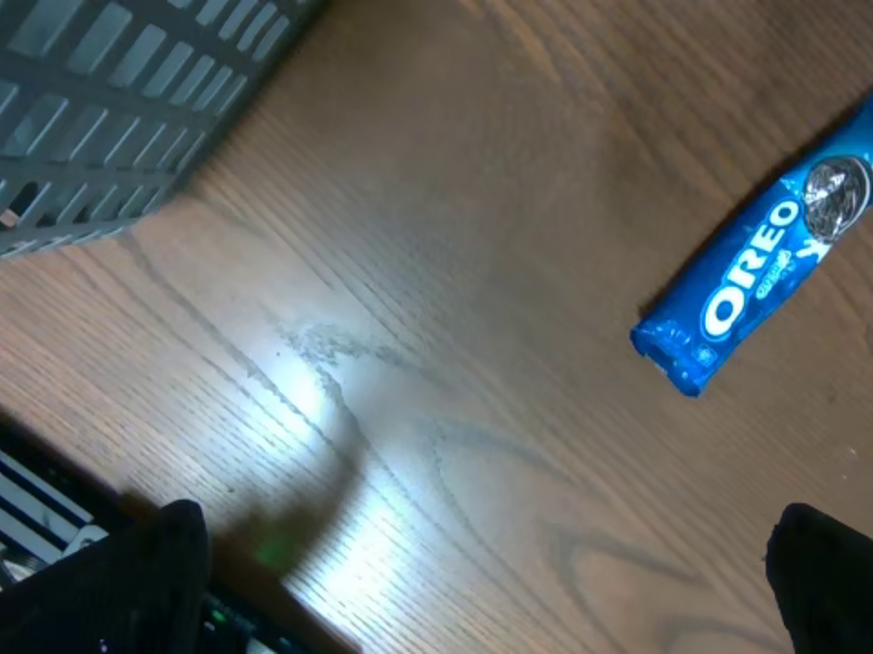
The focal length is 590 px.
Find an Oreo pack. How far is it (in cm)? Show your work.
Position in the image: (790, 240)
Opposite edges: (746, 202), (809, 275)
Size in the image = sqrt((809 - 746)^2 + (275 - 202)^2) = 96 px
Real size: about 5.6 cm
Depth = focal length * real size / size in the image = 590 * 5.6 / 96 = 34.4 cm
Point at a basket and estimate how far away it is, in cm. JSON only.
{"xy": [64, 109], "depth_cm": 20.0}
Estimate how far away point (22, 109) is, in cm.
18.4
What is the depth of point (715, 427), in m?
0.38
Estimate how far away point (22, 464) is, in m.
0.37
